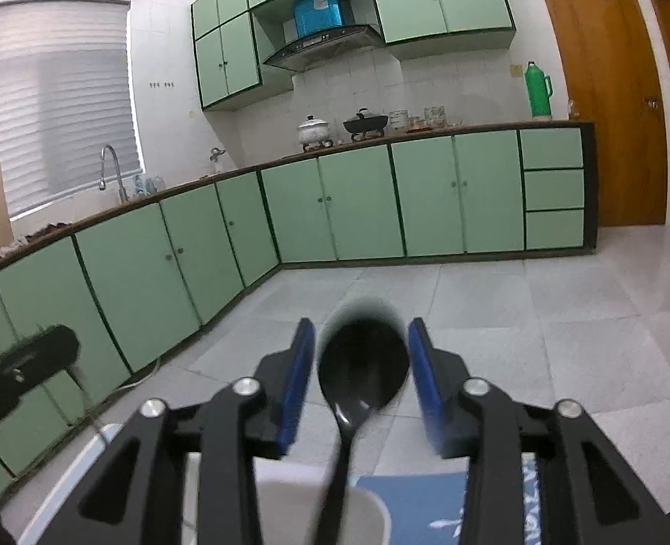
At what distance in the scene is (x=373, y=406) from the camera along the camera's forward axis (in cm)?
10.3

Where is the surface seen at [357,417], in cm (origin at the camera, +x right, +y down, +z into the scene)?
(0.7, 5.1, 10.2)

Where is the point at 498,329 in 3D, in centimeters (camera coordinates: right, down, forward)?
(65.0, 24.0, 114.5)

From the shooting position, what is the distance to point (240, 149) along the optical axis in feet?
8.736

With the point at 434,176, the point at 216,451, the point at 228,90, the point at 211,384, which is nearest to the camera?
the point at 216,451

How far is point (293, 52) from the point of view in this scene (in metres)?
1.739

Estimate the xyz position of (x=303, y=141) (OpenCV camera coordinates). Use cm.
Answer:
(-22.9, -91.0, 208.1)

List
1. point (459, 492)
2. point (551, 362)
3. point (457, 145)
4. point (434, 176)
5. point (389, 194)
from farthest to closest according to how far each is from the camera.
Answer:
1. point (389, 194)
2. point (434, 176)
3. point (457, 145)
4. point (551, 362)
5. point (459, 492)

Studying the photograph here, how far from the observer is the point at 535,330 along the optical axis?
1.061 m

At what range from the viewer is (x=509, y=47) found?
1496mm

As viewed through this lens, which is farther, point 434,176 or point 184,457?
point 434,176

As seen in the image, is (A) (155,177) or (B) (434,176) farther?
(A) (155,177)

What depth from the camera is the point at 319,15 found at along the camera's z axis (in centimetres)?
167.4

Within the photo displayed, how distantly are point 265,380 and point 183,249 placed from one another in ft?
5.378

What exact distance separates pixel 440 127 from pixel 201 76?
1.940 metres

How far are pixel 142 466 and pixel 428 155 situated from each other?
1793 millimetres

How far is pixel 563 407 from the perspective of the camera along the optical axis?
0.200 ft

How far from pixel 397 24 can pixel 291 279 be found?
5.808 feet

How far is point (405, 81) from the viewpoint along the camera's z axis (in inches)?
76.05

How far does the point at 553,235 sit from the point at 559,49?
1356 millimetres

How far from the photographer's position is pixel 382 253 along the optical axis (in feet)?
6.548

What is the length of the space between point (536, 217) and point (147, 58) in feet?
9.342

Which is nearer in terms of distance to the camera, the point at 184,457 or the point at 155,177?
the point at 184,457
